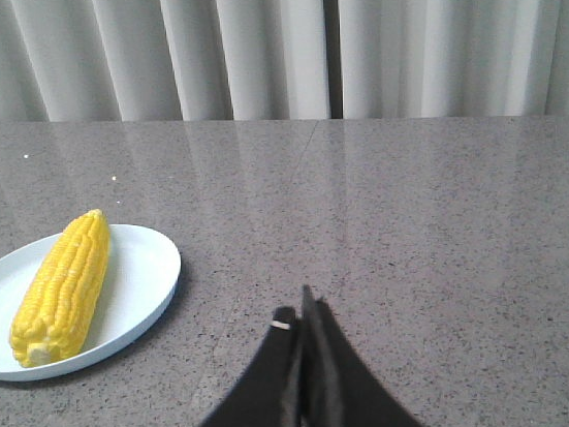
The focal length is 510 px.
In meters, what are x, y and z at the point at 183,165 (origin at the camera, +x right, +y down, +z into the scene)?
(-0.132, -0.062, 0.667)

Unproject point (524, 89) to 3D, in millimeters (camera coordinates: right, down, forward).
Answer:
(327, -169, 690)

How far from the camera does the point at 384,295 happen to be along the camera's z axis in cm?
40.6

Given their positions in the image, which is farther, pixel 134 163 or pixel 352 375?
pixel 134 163

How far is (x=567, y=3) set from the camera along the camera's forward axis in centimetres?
65.0

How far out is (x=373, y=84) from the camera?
29.58 inches

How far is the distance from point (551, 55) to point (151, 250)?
57.9 cm

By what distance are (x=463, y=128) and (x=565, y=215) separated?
23.9 cm

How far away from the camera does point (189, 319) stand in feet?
1.33

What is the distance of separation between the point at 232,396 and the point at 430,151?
0.59 m

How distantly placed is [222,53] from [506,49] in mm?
407

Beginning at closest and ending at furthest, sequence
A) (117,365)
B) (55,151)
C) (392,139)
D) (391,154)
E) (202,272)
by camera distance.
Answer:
1. (117,365)
2. (202,272)
3. (391,154)
4. (392,139)
5. (55,151)

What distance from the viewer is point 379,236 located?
0.48 metres

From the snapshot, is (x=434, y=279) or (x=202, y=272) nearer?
(x=434, y=279)

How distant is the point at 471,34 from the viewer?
0.69m

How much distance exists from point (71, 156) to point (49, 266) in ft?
1.21

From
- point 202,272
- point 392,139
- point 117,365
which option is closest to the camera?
point 117,365

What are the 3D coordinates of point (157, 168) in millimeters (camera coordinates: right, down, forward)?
(-166, -59, 668)

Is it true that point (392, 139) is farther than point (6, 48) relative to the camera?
No

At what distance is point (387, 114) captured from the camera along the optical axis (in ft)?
2.54

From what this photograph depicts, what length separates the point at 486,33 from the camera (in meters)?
0.69

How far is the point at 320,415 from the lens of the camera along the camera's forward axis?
0.08 metres

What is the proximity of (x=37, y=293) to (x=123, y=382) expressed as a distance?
9.1 centimetres
